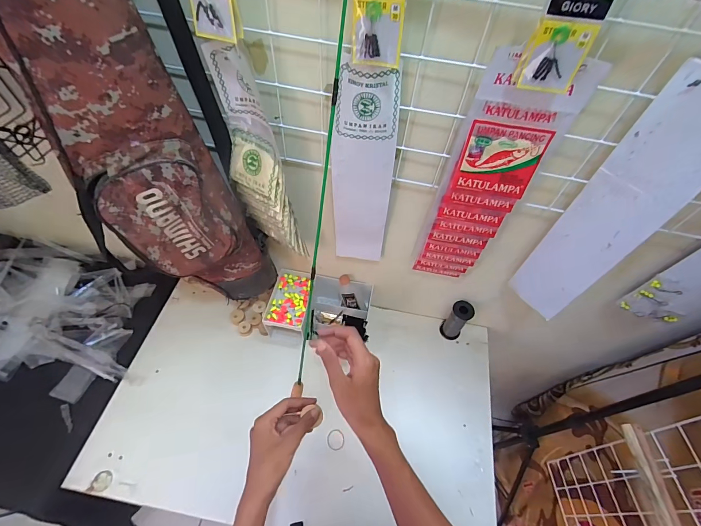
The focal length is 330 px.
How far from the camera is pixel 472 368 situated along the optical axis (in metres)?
0.78

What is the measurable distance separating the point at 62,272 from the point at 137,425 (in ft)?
1.44

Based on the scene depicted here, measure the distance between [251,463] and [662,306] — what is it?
730 mm

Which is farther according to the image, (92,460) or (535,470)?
(535,470)

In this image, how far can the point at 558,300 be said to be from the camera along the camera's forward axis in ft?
1.87

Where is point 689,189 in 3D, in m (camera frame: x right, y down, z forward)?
(0.385, -0.084, 0.371)

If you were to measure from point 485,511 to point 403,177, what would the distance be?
641 mm

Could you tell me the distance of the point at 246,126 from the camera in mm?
493

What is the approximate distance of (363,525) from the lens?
0.61 metres

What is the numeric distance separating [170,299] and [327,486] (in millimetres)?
578

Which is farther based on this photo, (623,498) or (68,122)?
(623,498)

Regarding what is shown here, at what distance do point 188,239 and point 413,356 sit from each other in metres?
0.56

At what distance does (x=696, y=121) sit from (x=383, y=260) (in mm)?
504

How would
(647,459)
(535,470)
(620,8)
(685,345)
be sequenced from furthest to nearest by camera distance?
(535,470) → (685,345) → (647,459) → (620,8)

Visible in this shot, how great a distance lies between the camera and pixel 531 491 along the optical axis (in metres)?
1.06

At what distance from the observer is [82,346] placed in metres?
0.72

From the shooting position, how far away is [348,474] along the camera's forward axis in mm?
654

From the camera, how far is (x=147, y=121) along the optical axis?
41.7 cm

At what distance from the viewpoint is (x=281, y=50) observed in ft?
1.35

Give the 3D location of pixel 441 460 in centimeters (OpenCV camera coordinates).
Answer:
(19.1, 41.4, 69.1)

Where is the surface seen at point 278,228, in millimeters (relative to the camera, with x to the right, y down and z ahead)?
(-124, -60, 577)

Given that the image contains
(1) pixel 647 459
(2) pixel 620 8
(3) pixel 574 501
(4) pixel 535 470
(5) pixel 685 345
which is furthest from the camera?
(4) pixel 535 470

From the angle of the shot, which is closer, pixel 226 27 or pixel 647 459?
pixel 226 27
